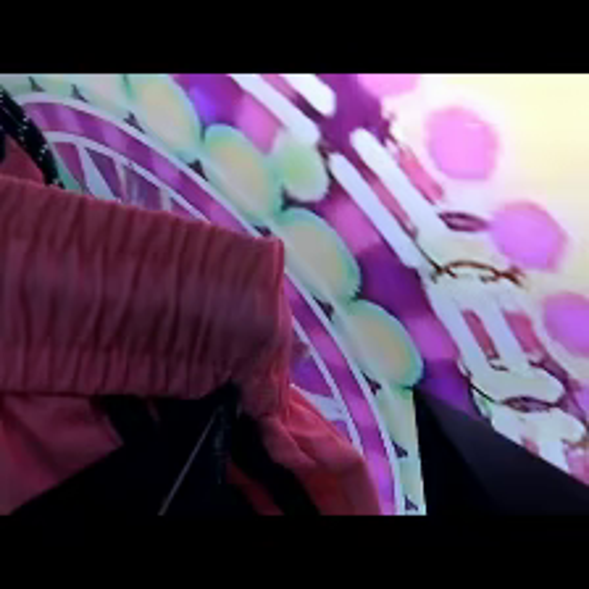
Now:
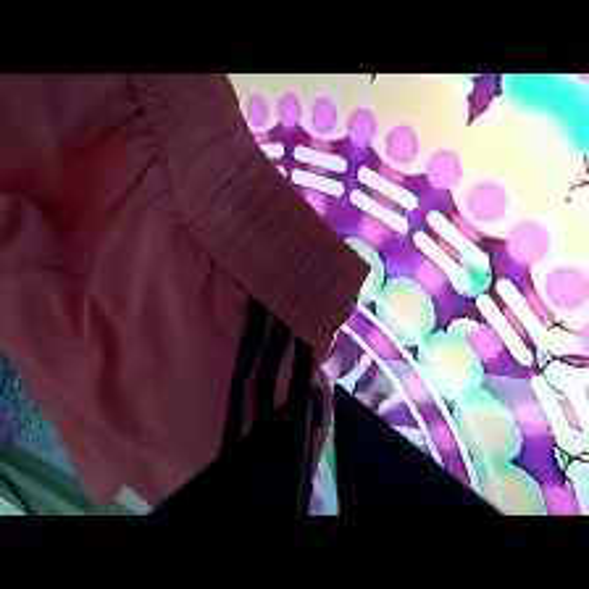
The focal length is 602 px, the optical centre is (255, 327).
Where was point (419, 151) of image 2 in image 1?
out of view
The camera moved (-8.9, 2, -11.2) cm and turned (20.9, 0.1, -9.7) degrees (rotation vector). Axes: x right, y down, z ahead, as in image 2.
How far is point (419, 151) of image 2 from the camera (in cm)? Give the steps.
Match in image 1: out of view, so can't triangulate
Depth ~ 27.1 cm
